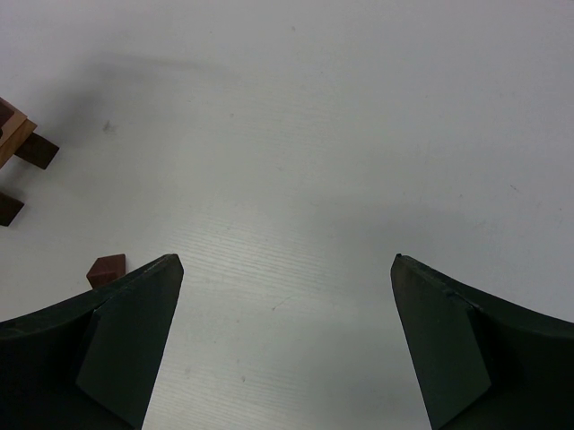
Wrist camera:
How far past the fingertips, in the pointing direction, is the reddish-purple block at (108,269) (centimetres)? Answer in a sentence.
Counting only the direction the gripper points, the reddish-purple block at (108,269) is ahead of the jaw tips by 9.7cm.
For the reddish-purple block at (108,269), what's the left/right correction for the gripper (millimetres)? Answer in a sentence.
Relative to the jaws, the side-to-side position of the reddish-purple block at (108,269) is 168mm left.
